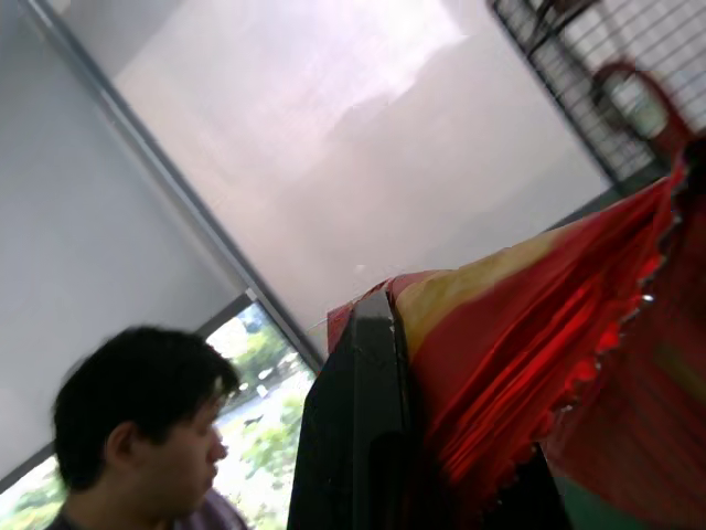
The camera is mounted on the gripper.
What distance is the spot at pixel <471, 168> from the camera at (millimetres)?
around 886 mm

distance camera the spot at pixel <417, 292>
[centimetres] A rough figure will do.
around 8 cm

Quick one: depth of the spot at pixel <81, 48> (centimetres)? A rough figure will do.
around 100 cm

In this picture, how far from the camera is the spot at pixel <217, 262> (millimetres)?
around 1036 mm

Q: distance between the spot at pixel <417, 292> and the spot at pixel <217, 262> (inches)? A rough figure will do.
around 40 in

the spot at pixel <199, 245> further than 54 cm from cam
yes

